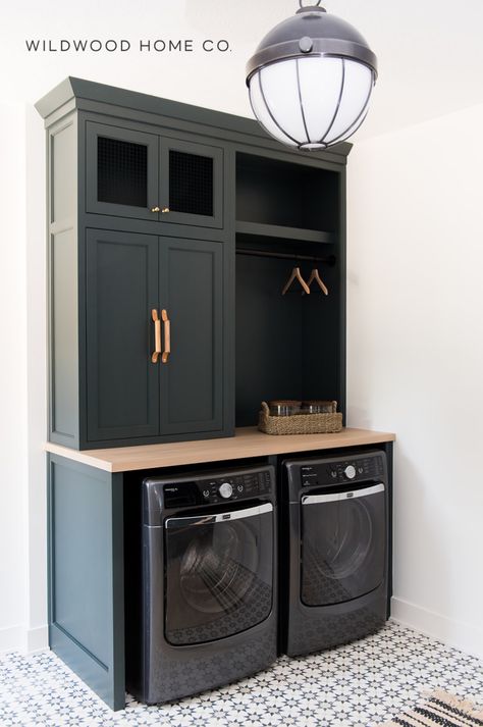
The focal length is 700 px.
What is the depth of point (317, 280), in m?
3.764
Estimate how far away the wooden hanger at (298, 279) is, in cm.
373.8
